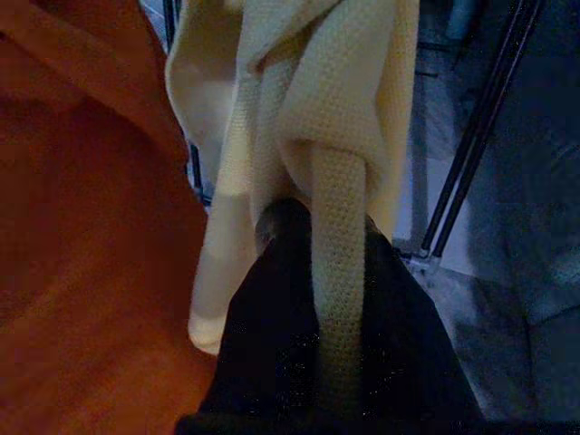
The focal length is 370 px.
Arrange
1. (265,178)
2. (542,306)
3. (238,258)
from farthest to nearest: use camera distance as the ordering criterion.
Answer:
(542,306) > (238,258) > (265,178)

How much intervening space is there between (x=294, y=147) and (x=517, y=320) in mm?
775

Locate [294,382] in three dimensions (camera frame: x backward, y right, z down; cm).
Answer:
(-5.2, 0.1, 2.4)

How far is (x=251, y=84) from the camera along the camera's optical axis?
8.3cm

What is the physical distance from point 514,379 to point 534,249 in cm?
24.3

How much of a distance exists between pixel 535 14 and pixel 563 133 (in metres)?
0.16

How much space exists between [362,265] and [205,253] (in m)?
0.07

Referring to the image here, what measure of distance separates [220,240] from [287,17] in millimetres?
73

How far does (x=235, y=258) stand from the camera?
11.8 cm

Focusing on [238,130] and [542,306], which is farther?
[542,306]

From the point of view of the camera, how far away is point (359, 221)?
0.06 meters

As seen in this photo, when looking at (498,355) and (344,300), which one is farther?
(498,355)

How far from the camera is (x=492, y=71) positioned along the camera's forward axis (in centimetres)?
51.2

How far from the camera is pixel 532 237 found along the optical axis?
22.13 inches

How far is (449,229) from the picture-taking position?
26.03 inches

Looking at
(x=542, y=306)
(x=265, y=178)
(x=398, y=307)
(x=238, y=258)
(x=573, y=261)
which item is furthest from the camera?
(x=542, y=306)

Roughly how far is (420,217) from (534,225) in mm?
265

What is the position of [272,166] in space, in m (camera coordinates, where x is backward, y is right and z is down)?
(-0.084, -0.004, -0.010)

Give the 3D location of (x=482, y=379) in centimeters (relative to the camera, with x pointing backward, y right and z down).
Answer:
(-63.5, 34.0, 29.5)

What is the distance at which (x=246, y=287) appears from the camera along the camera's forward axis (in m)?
0.06

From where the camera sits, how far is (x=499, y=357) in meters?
0.65

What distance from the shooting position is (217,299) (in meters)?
0.13

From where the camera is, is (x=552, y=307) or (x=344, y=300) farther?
(x=552, y=307)
